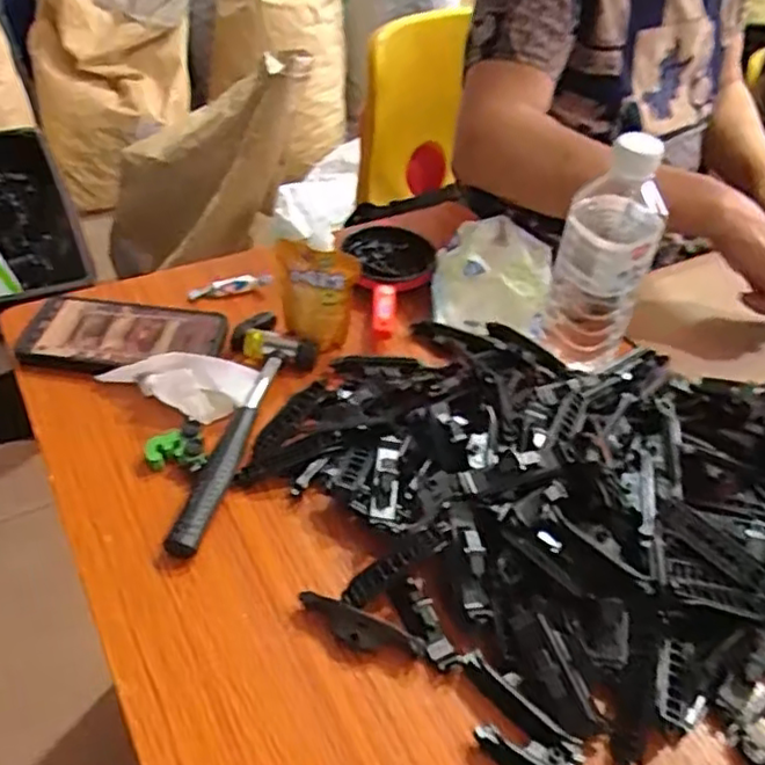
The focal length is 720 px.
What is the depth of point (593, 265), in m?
0.529
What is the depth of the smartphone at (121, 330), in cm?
60.7
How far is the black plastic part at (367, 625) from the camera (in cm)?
43.7
